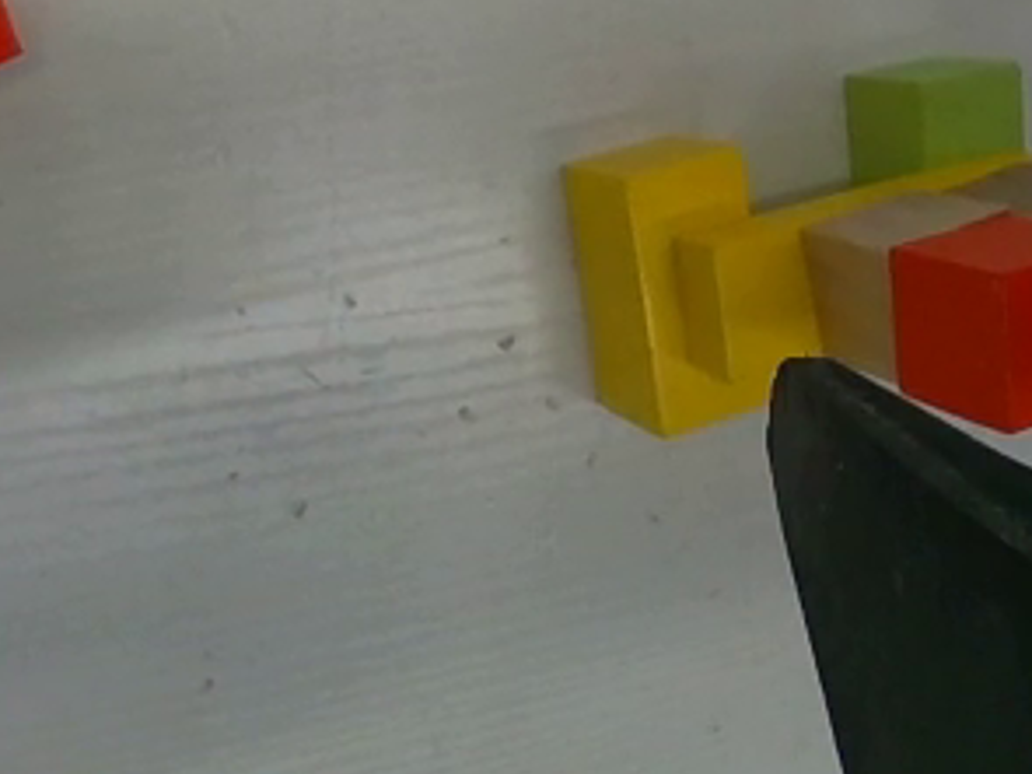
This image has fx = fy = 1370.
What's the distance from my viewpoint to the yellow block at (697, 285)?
9.5 in.
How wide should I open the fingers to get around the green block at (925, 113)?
0.8 in.
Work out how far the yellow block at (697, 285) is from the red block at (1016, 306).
2.2 in.
